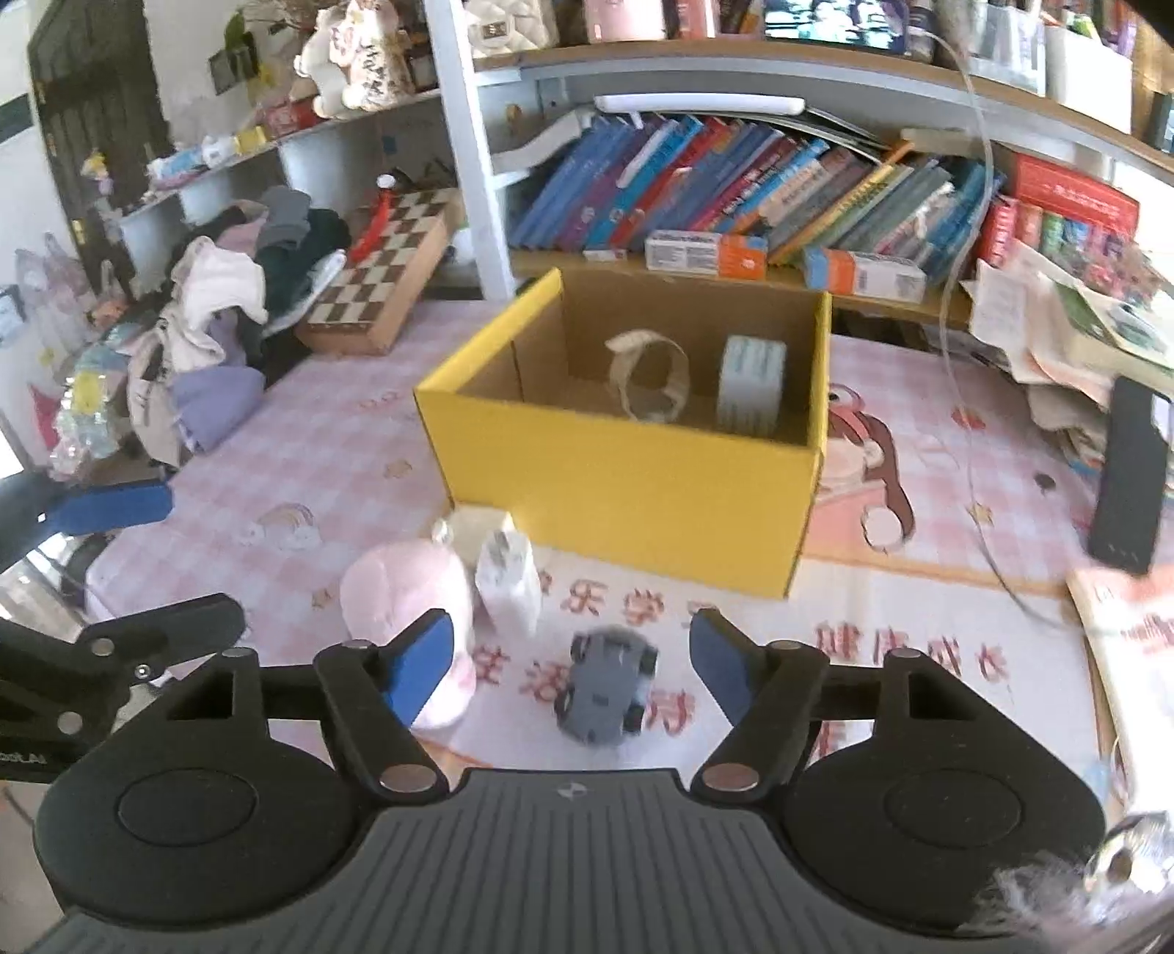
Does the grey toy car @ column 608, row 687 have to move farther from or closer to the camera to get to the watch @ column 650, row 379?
farther
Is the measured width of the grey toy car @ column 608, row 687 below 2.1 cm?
no
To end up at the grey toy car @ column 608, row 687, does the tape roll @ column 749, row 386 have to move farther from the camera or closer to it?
closer
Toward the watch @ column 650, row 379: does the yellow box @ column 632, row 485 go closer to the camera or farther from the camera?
farther
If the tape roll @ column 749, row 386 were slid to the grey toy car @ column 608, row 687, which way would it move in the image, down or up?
down
